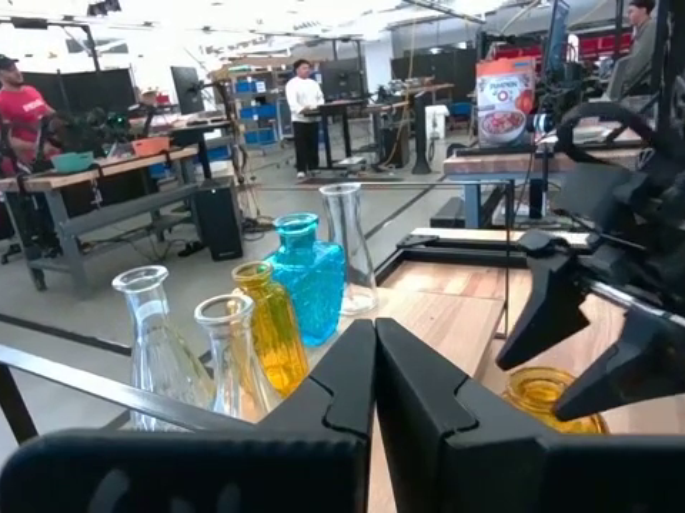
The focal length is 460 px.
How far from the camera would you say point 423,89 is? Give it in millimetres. about 5121 millimetres
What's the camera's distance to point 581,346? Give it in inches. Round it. about 20 inches
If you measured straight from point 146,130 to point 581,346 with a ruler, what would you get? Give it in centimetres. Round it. about 366 centimetres
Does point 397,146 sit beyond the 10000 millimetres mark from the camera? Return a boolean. false
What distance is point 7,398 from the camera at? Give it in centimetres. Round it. about 25 centimetres
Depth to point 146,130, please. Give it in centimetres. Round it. about 352 centimetres
